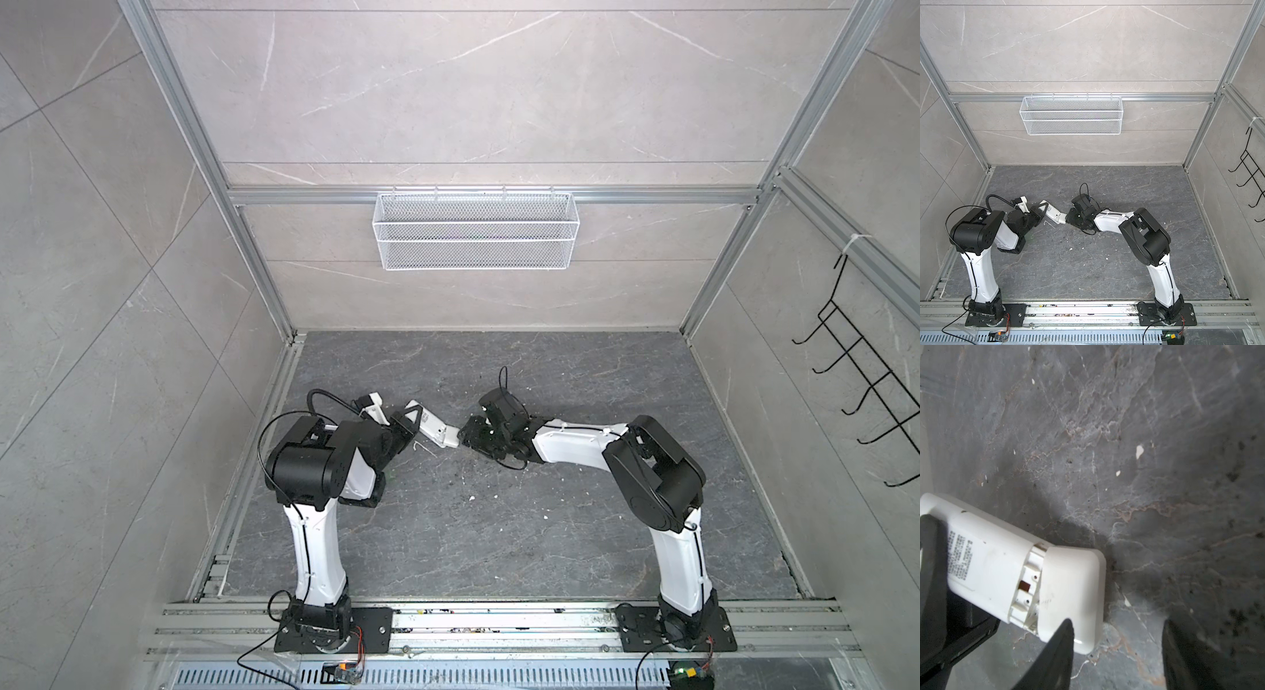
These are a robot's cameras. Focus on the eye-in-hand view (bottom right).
To point the jaws dead-on at the remote control @ x=988, y=554, how much should they move horizontally and vertically in the gripper frame?

0.080 metres left and 0.014 metres up to line up with the remote control @ x=988, y=554.

fingertips to the small white battery cover @ x=1072, y=587 under 0.01 metres?

No.

With 0.06 metres more along my pointing direction, would I still be short of the remote control @ x=988, y=554?

No.

